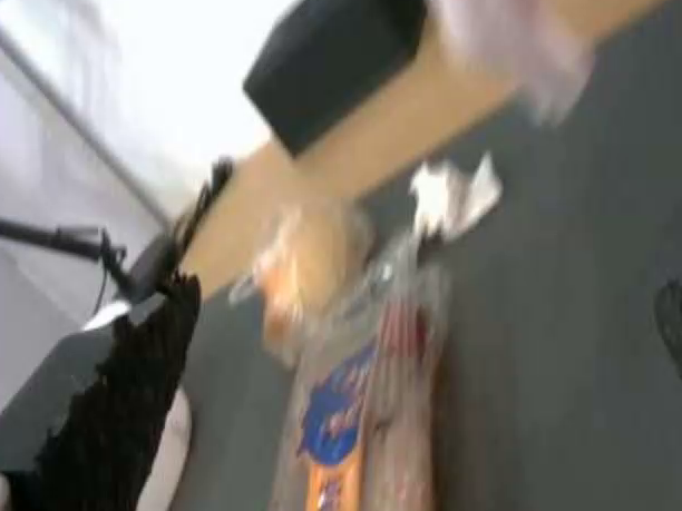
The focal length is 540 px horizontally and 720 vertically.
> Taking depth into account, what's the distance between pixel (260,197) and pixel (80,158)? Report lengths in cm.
43.9 cm.
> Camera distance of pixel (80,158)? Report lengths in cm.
100.4 cm.
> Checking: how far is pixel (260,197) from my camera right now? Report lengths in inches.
29.6 in.
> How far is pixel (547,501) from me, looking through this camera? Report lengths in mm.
232 mm.
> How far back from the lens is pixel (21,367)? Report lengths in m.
1.179 m.
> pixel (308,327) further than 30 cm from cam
Yes.
